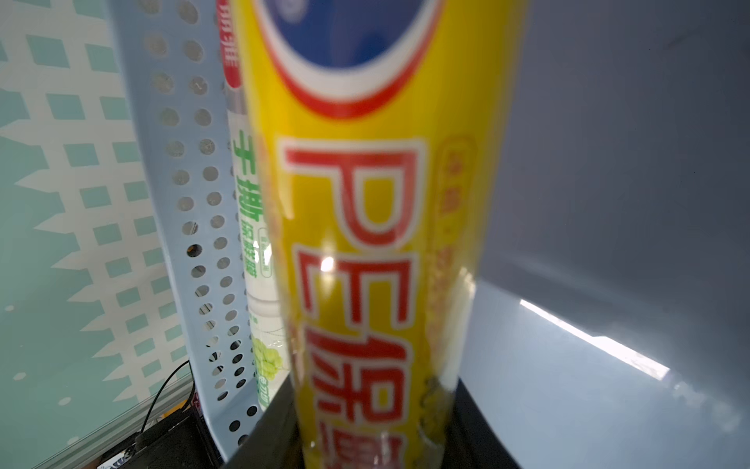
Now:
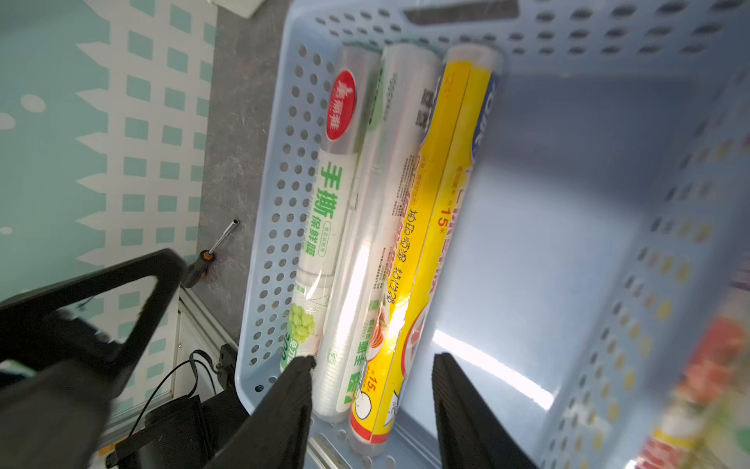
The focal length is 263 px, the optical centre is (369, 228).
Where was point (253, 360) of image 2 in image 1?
[222, 395]
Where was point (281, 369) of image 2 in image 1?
[260, 406]
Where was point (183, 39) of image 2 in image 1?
out of view
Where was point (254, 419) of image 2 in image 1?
on the gripper
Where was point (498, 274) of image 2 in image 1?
[557, 317]
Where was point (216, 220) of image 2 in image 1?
hidden
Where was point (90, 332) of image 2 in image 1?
moved
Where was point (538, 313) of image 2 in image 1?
[648, 402]
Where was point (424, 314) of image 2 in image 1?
hidden
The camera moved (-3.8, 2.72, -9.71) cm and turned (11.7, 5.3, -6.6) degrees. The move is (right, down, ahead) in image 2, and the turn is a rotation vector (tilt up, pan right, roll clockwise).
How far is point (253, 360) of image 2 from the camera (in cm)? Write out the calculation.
Same point in image 1: (222, 395)
Lens distortion: small, but non-square pixels can throw off triangulation
Estimated depth ≈ 27.7 cm
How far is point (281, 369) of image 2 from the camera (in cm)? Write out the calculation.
Same point in image 1: (260, 406)
Lens distortion: small, but non-square pixels can throw off triangulation
Estimated depth ≈ 27.6 cm
